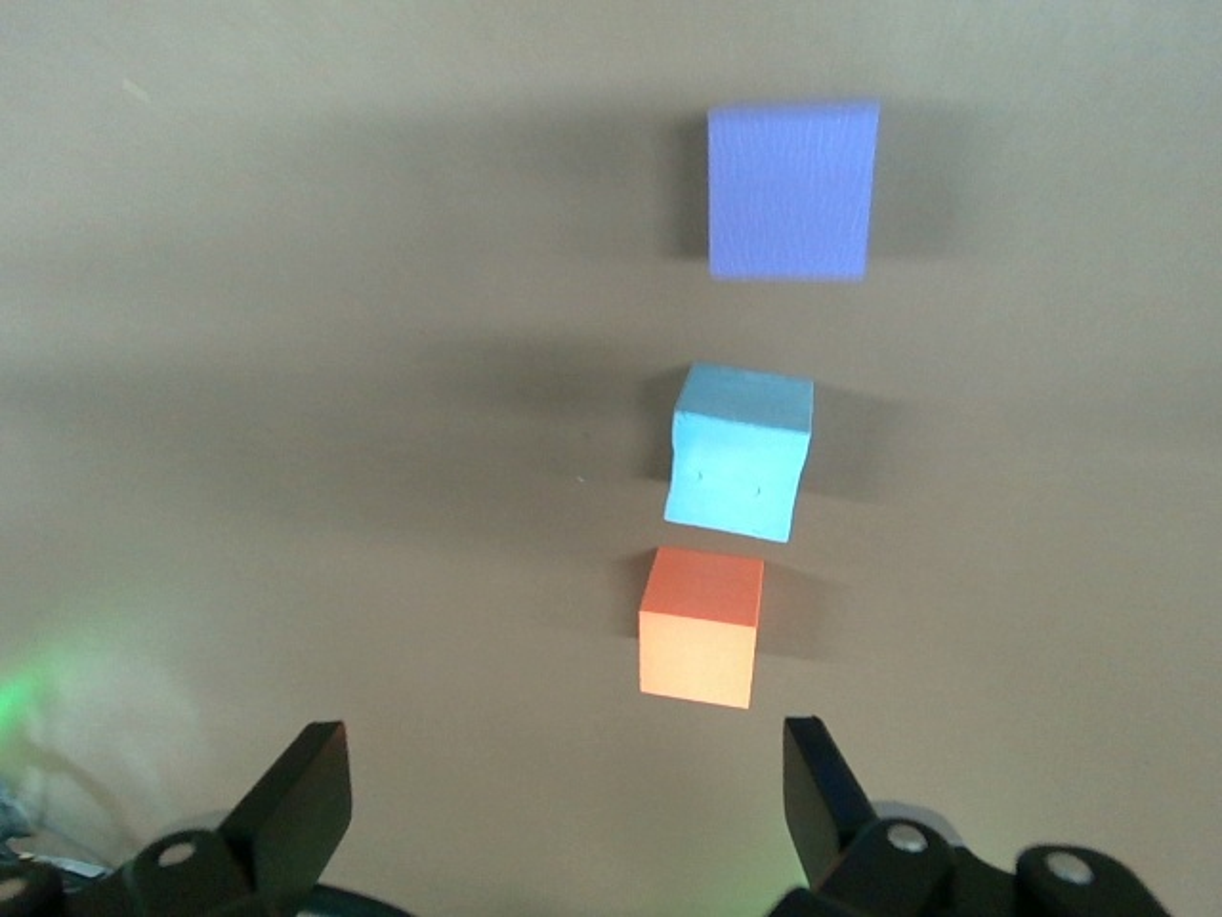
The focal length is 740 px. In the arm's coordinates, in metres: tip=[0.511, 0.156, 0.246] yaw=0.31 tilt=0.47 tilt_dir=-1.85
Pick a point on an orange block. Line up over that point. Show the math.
Orange block: at (701, 625)
Going straight down, the gripper lands at: (721, 350)
Error right in the picture ≈ 0.006 m, ignoring height (the point only appears left of the landing spot because of the viewpoint)
Error up in the picture ≈ -0.133 m
Picture right, in the arm's axes = (cos(yaw), sin(yaw)) = (cos(0.31), sin(0.31)) = (0.952, 0.305)
Picture up, in the arm's axes = (-sin(yaw), cos(yaw)) = (-0.305, 0.952)
Move = error right * picture right + error up * picture up = 0.006 * (0.952, 0.305) + (-0.133) * (-0.305, 0.952) = (0.046, -0.125) m
New position = tip + move = (0.511, 0.156) + (0.046, -0.125) = (0.557, 0.031) m
Distance to move = sqrt(0.046^2 + (-0.125)^2) = 0.133 m
Lined up before the move (within 0.02 m)? 0.133 >= 0.02, so no
